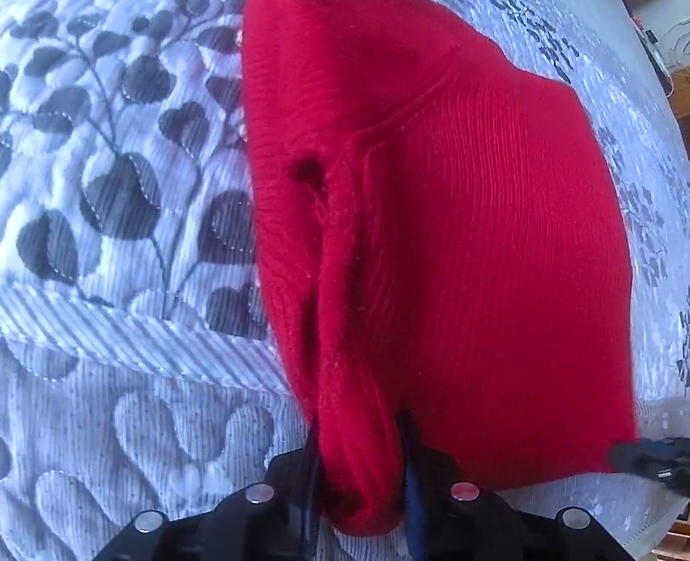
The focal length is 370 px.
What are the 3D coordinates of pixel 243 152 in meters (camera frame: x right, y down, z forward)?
(-0.037, -0.047, 0.126)

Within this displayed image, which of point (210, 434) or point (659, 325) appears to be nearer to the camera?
point (210, 434)

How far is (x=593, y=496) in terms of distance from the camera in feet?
0.631

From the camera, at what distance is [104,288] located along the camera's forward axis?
0.301ft

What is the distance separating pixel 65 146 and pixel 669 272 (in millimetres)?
551

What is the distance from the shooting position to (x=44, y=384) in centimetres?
7.6

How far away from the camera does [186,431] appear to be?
95 mm

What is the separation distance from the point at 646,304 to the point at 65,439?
0.430 m

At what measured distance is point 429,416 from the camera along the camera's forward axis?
126 millimetres

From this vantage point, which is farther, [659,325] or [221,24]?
[659,325]

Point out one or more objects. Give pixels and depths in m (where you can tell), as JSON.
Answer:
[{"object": "quilted bedspread", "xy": [60, 220], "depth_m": 0.087}, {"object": "red knit garment", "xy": [457, 256]}]

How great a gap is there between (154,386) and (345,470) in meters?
0.059

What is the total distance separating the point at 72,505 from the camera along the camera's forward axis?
70mm

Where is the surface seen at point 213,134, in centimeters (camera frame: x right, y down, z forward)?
(-4.7, -5.4, 12.2)

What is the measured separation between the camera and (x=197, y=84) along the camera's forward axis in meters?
0.123

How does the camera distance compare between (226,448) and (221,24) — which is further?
(221,24)

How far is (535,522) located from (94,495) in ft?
0.384

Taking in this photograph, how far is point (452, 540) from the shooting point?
2.29 inches
